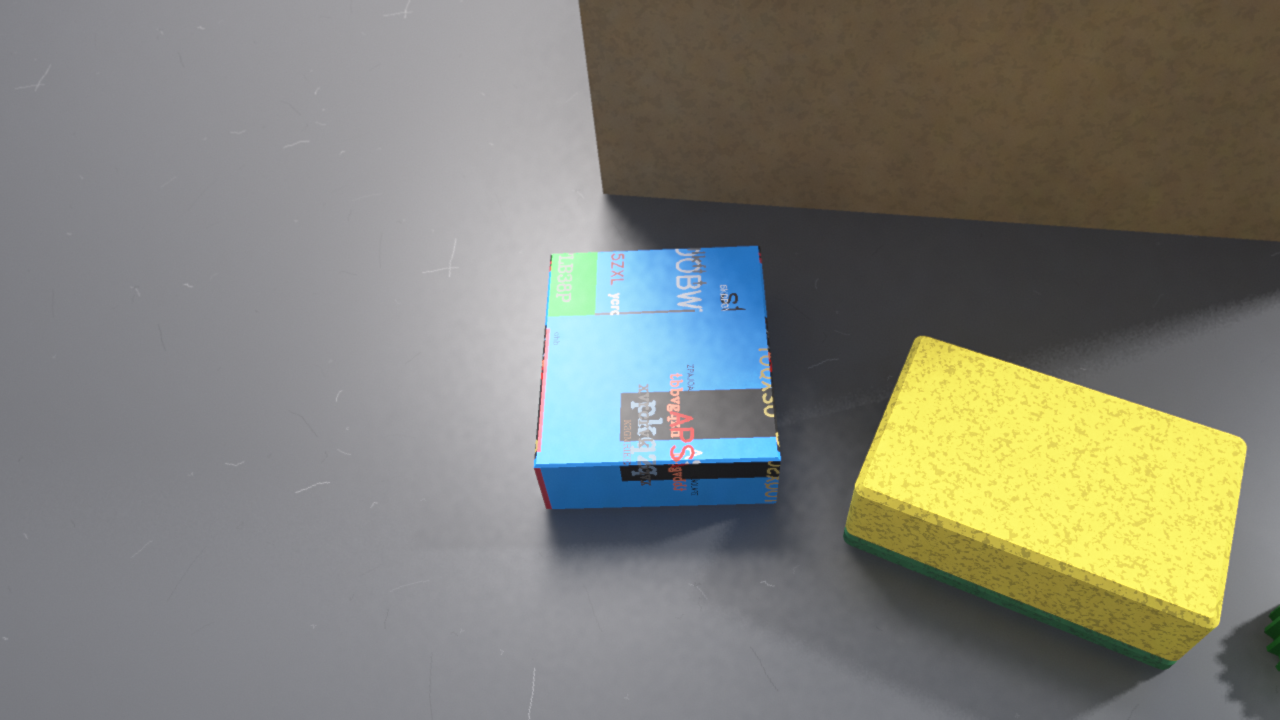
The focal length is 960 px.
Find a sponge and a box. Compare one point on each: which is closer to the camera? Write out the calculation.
Sponge: pixel (1052, 501), depth ≈ 25.6 cm
Box: pixel (657, 381), depth ≈ 29.5 cm
Depths: 25.6 < 29.5
Closer to the camera: sponge
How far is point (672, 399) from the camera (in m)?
0.290
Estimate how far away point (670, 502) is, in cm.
29.7
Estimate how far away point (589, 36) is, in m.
0.325
